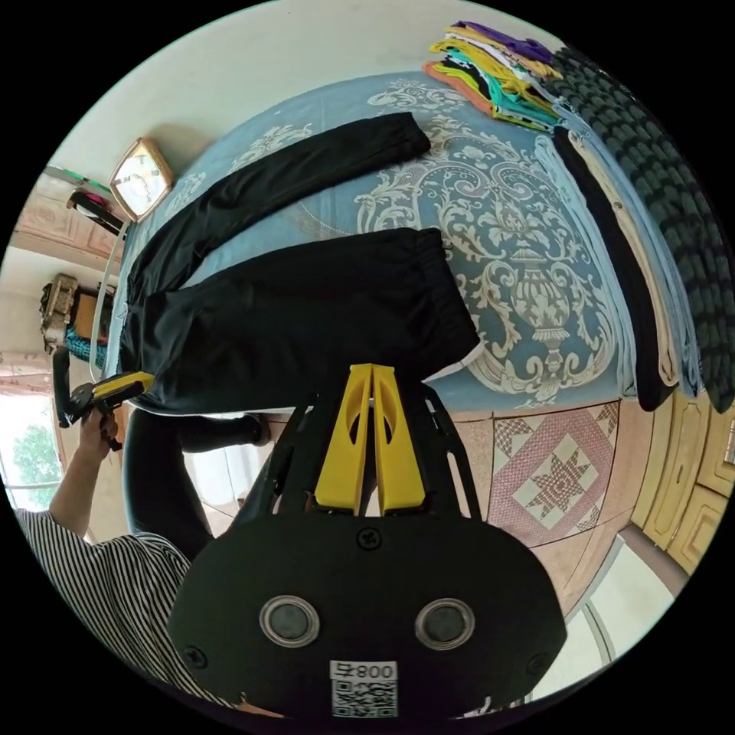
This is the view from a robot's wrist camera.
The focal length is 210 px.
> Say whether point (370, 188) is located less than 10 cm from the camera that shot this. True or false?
false
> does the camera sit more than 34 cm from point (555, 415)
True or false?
true
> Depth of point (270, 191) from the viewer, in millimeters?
233 mm
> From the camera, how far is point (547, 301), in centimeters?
15.3 cm
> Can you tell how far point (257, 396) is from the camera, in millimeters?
218 mm
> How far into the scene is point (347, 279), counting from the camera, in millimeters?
185 mm
